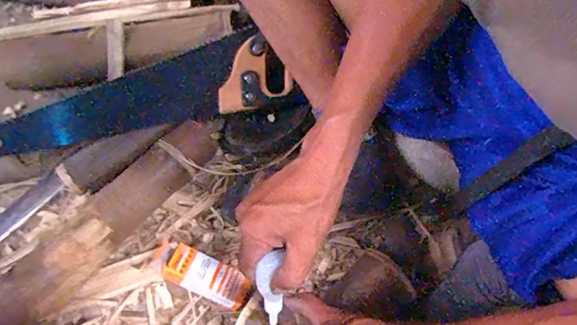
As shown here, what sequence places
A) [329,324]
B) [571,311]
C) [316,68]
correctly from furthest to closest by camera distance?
1. [316,68]
2. [329,324]
3. [571,311]

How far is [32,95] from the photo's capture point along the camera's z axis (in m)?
0.726

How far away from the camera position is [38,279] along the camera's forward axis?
1.597ft

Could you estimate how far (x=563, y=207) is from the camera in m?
0.325

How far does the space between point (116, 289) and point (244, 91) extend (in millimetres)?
308

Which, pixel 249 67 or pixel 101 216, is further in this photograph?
pixel 249 67

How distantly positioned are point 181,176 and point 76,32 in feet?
1.024

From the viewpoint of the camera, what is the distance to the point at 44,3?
80.1 cm

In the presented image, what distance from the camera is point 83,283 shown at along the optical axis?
20.74 inches

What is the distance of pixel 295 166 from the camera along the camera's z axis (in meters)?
0.368

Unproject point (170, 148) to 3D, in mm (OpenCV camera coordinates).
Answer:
(-151, -18, 550)

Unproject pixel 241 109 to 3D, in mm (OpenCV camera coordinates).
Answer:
(-66, -77, 606)

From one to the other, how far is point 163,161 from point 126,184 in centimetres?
5.3

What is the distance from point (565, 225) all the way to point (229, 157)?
0.426 meters

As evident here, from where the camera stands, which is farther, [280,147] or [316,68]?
[280,147]

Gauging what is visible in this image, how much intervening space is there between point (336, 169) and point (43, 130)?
1.410 feet

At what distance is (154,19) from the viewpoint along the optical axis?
68.5 centimetres

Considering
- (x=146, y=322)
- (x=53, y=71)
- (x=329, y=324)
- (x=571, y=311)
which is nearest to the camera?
(x=571, y=311)

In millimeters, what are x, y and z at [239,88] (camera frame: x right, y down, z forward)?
(-69, -106, 605)

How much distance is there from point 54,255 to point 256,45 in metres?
0.369

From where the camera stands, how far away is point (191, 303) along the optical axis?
53.3 cm

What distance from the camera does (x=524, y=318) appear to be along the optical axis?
28.2 cm

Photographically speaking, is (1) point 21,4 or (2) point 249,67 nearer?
(2) point 249,67
